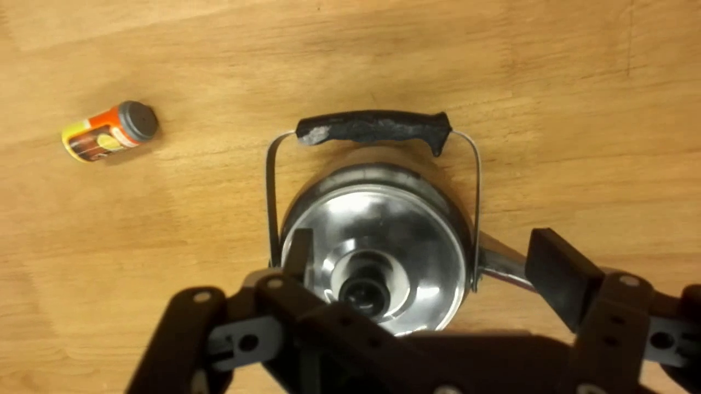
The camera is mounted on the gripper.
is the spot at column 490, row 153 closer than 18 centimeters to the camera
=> No.
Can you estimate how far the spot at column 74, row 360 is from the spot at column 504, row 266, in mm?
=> approx 378 millimeters
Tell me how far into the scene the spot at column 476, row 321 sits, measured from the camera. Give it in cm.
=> Looks like 29.0 centimeters.
